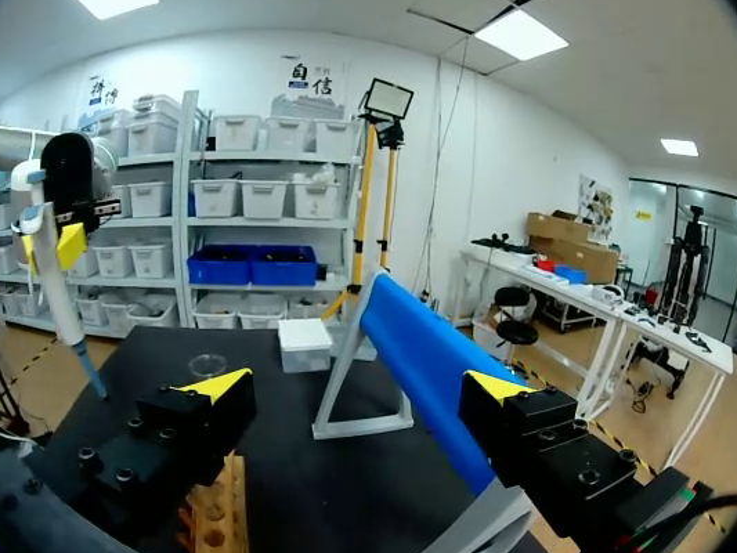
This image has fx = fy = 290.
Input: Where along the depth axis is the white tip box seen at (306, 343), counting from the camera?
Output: 0.57 m
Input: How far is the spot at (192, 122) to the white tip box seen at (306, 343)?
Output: 1.67 m
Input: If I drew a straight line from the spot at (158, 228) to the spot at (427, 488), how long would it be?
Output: 2.40 m
